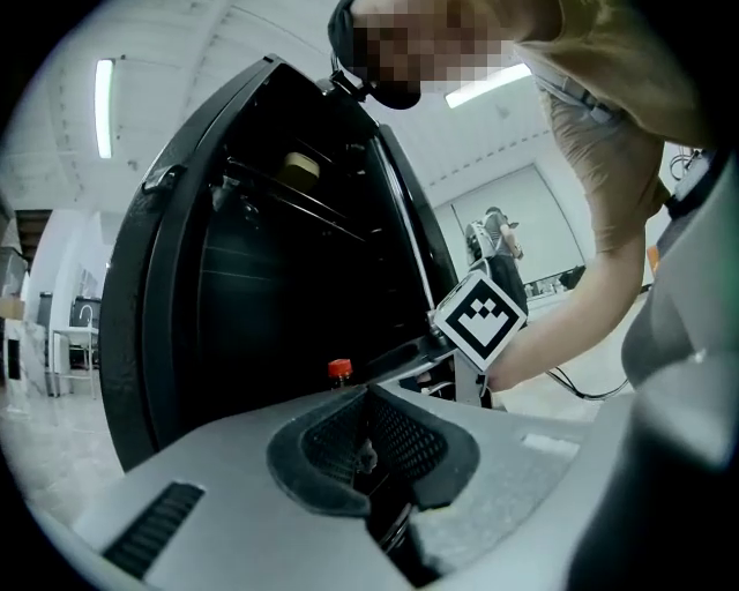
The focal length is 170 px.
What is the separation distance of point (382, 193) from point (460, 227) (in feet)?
10.89

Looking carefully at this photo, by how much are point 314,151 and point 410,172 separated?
0.859 feet

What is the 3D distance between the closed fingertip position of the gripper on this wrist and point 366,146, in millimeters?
586

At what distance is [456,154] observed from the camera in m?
2.31

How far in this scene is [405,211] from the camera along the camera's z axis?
35.8 cm

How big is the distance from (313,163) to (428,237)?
14.65 inches

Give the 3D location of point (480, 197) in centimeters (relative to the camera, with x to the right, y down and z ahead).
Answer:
(211.6, -184.8, 275.1)

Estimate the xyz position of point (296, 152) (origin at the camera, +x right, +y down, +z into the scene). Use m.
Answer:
(-0.192, -0.370, 0.361)

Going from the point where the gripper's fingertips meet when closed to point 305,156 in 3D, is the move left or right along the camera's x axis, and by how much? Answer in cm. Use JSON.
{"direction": "left", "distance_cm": 18.0}

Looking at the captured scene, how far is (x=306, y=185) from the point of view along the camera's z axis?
1.409ft

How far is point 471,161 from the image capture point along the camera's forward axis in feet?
8.04

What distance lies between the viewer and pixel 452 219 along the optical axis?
10.202 ft

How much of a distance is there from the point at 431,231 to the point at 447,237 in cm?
333.7

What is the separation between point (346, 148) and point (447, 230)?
3296 mm

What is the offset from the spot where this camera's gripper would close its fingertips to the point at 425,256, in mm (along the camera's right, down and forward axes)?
(102, -128, 223)

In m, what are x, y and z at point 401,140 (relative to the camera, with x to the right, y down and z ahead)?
(0.456, -2.254, 2.032)

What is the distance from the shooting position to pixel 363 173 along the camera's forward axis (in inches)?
16.65

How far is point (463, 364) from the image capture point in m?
0.14

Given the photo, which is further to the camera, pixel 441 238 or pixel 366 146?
pixel 366 146

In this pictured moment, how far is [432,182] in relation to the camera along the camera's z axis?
2975 millimetres

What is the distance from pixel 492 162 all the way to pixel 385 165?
3.61 m

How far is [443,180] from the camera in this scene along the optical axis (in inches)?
114.60
